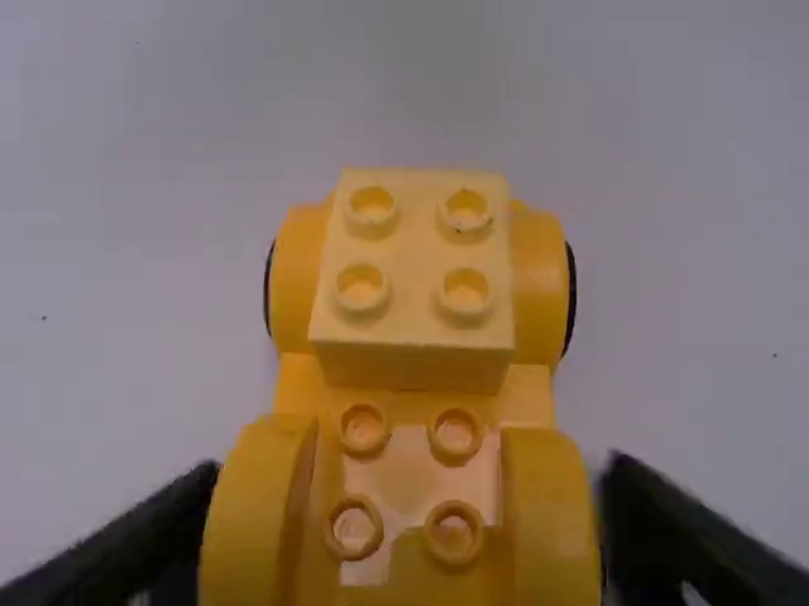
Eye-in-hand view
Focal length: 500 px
1. Find the depth of the pale yellow block at (411, 268).
1) 39 cm 2) 8 cm 3) 18 cm 4) 4 cm
2
2. In the wrist camera image, does the gripper need to move up or down to point straight at the pale yellow block at (411, 268)?
1) down 2) up
2
